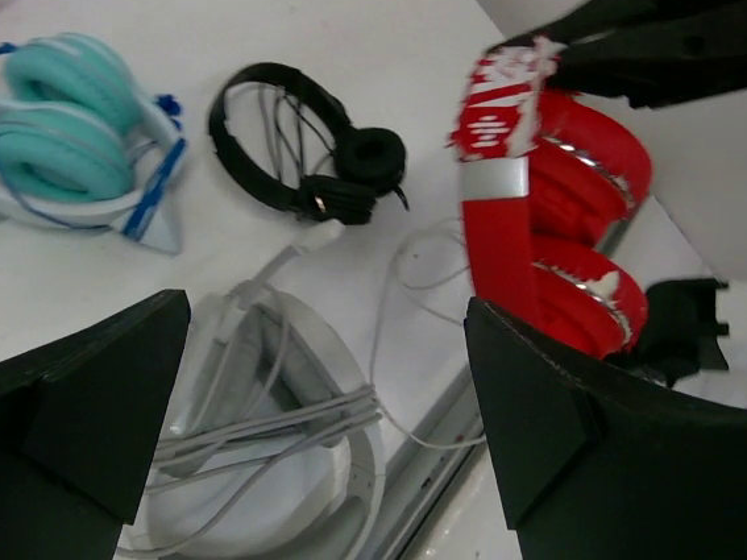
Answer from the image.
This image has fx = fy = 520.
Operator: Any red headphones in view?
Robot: Yep
